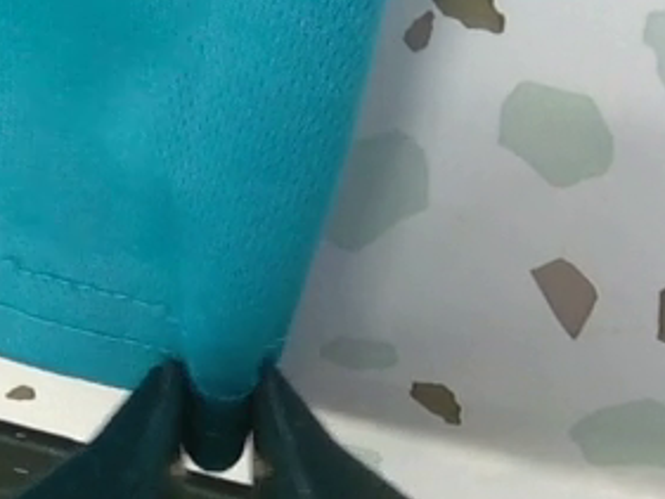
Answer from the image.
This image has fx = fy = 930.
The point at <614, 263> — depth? 12.9 cm
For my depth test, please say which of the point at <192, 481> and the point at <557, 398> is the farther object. The point at <192, 481>
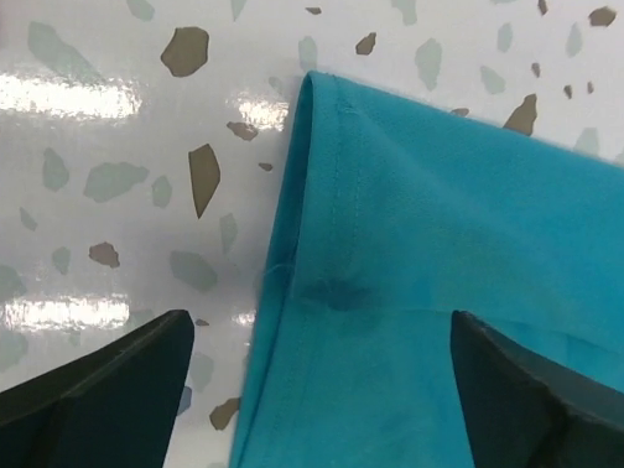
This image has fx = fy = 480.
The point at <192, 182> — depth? 18.3 cm
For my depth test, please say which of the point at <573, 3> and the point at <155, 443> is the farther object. The point at <573, 3>
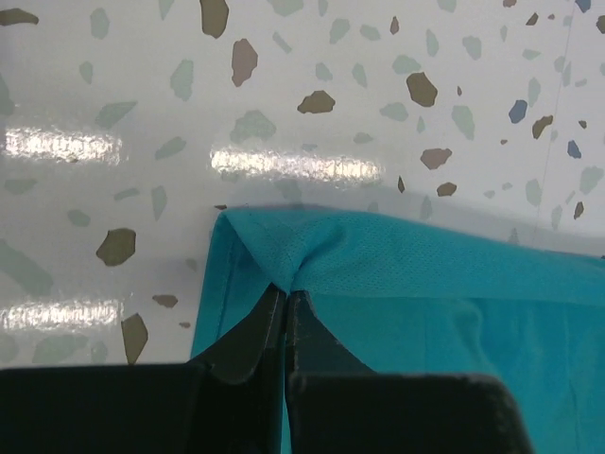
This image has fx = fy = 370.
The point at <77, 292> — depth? 16.2 cm
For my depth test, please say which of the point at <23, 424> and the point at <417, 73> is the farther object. The point at <417, 73>
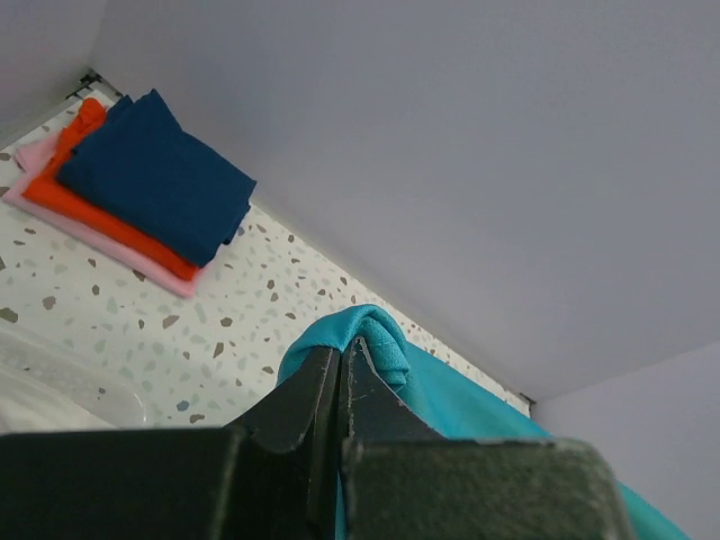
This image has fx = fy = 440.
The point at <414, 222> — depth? 78.6 cm
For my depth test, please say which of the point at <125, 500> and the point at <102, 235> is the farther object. The point at <102, 235>
